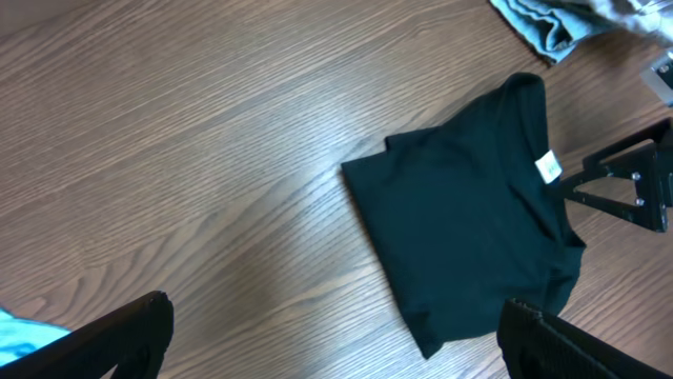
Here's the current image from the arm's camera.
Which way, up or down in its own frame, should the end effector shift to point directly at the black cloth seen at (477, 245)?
Down.

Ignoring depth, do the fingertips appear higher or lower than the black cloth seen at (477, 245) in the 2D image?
Lower.

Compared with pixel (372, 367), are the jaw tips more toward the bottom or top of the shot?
Top.

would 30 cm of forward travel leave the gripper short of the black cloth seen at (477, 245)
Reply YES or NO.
NO.

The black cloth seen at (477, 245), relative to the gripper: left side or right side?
Right.

